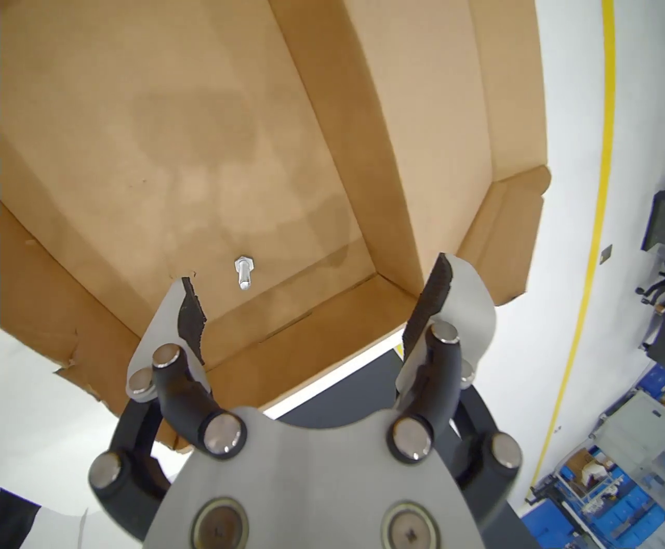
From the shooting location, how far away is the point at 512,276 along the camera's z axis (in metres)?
0.179

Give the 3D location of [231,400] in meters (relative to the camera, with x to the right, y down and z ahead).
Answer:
(-0.068, 0.104, 0.193)

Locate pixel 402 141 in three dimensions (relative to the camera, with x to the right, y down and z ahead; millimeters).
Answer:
(44, -66, 130)

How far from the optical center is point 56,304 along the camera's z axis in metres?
0.149

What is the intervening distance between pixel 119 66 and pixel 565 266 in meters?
2.177

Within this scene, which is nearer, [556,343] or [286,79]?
[286,79]

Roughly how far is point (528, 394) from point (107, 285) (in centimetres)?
310.9

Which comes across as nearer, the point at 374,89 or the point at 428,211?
the point at 374,89

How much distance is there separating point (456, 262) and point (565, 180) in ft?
5.534

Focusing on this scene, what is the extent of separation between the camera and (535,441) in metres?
2.847

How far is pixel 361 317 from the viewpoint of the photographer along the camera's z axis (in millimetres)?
202

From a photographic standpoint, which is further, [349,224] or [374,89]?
[349,224]

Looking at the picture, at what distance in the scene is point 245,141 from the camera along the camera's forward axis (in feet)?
0.544

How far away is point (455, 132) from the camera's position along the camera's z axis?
18.3 centimetres

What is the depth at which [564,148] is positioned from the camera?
43.26 inches

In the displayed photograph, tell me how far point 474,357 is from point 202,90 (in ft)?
0.644

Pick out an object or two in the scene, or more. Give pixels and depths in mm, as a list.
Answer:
- small silver bolt (242,271): 180 mm

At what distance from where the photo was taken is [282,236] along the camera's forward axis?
19.8 centimetres
